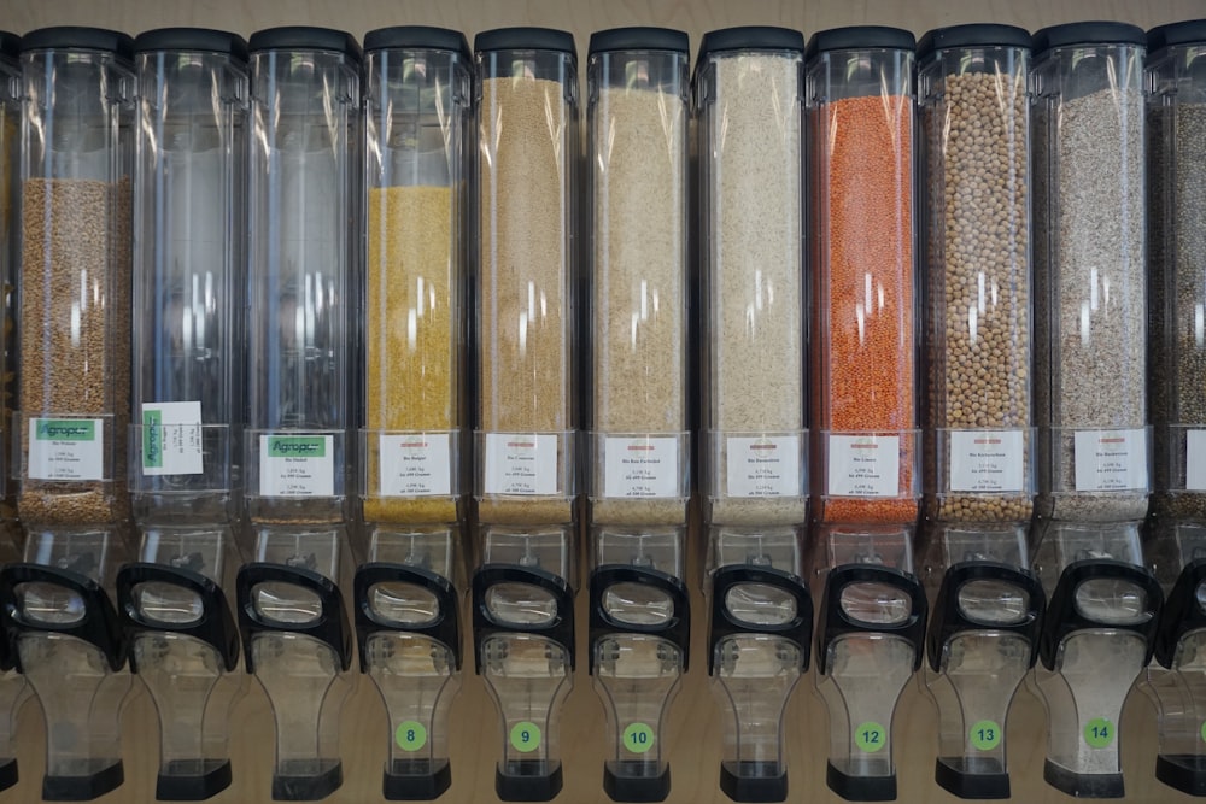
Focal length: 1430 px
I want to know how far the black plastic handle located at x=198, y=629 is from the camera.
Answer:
1.80 m
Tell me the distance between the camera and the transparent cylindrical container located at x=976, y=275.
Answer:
1.88 m
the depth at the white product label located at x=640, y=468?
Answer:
1.85 m
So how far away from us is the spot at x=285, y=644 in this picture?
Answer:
1.84 m
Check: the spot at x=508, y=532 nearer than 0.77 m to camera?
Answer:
No
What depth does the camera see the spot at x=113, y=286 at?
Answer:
1.93 m
